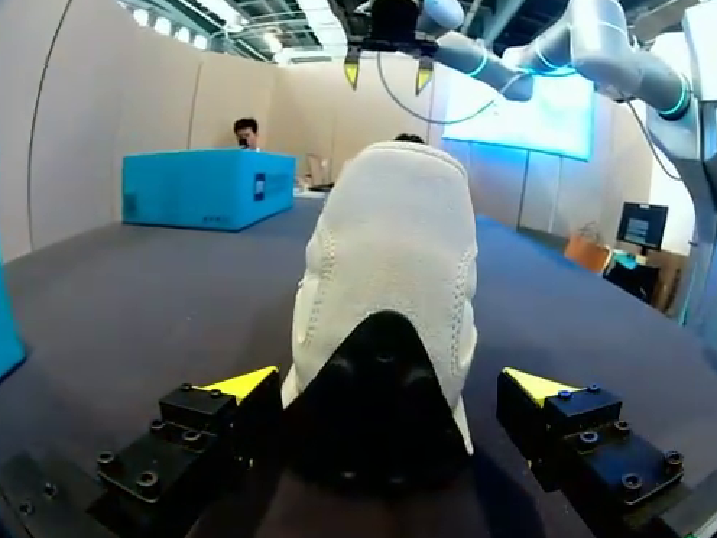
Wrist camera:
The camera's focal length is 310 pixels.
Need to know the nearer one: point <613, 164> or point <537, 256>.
Point <537, 256>.
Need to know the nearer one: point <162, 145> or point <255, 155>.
Point <255, 155>.
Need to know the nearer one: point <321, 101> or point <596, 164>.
Point <596, 164>.
